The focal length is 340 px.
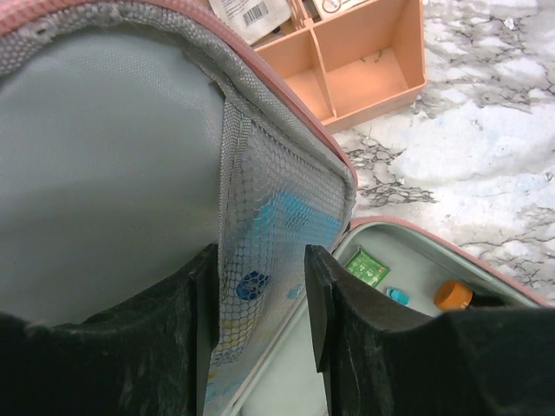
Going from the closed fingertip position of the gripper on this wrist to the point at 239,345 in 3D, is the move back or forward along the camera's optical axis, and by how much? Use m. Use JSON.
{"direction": "forward", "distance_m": 0.034}

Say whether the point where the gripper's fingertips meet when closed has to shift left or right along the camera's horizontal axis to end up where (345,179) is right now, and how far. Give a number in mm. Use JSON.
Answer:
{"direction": "right", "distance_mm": 45}

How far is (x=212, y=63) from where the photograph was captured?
0.083m

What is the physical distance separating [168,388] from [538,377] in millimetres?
64

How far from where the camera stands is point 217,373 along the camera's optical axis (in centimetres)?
18.6

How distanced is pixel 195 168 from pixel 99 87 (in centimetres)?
3.6

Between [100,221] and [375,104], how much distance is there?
0.260 metres

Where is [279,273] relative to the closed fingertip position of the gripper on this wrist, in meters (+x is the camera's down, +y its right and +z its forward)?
(0.015, 0.007, 0.030)

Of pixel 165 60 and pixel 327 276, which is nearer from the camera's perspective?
pixel 165 60

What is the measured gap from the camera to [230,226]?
12.8cm

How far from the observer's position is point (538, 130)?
31.4 cm

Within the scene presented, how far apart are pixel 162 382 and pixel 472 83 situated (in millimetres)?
366

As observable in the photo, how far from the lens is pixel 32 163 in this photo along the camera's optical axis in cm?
7.0

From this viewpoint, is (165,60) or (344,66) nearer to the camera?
(165,60)

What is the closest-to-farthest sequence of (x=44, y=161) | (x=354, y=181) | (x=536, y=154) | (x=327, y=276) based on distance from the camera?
1. (x=44, y=161)
2. (x=327, y=276)
3. (x=354, y=181)
4. (x=536, y=154)

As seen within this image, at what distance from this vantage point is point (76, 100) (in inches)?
2.73

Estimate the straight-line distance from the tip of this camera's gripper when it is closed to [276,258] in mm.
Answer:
20

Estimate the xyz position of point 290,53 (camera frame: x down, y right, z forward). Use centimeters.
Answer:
(-12.9, 0.9, 28.2)

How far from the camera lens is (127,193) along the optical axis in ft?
0.298

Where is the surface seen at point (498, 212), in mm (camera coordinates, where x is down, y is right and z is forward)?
(3, 204, 315)

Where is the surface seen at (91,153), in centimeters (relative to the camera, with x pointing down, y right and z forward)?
(-1.3, -4.3, 7.8)

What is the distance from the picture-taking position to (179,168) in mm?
98

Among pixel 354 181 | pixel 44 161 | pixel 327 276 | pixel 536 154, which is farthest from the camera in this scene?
pixel 536 154

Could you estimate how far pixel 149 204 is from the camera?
0.322ft

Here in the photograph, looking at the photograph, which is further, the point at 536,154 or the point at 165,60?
the point at 536,154

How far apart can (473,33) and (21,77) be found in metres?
0.385

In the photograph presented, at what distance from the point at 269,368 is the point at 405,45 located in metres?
0.327
